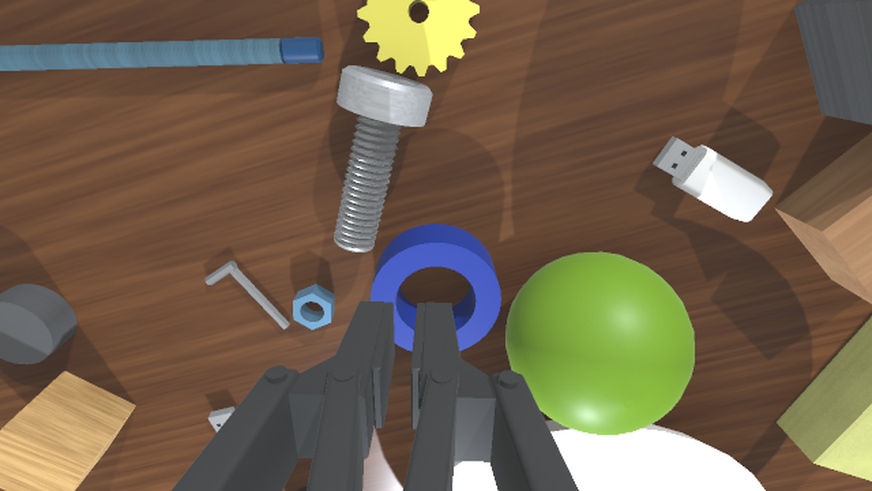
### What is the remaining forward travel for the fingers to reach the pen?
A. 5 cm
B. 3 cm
A.

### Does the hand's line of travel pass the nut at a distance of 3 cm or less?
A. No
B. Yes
A.

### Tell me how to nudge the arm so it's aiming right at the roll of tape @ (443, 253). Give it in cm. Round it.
right: 1 cm; up: 1 cm

